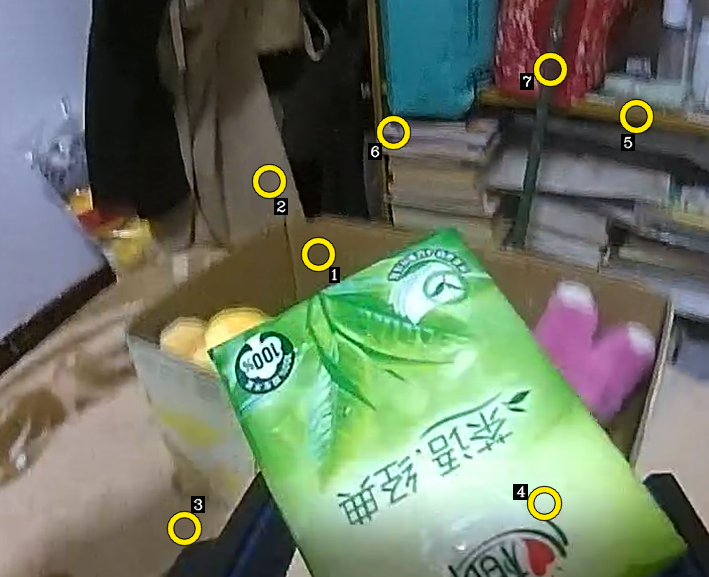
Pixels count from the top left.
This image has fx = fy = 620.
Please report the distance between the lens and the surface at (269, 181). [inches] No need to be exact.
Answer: The depth is 45 in.
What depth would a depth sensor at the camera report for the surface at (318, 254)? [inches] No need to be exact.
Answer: Approximately 16 in.
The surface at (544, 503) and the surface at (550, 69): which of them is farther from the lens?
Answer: My answer is the surface at (550, 69).
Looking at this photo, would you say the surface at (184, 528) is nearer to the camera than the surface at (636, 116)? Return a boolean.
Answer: true
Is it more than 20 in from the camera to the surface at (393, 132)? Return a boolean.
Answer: true
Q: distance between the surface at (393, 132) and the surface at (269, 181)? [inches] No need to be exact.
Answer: I'd say 10 in.
